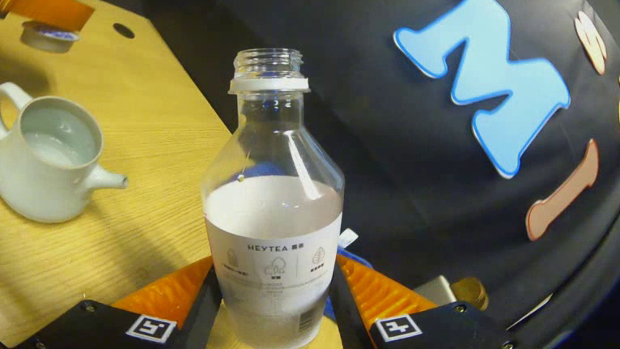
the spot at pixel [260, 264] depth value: 9cm
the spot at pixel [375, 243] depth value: 48cm
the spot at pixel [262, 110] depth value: 9cm
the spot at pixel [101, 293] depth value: 12cm
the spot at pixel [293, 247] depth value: 9cm
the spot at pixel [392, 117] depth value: 41cm
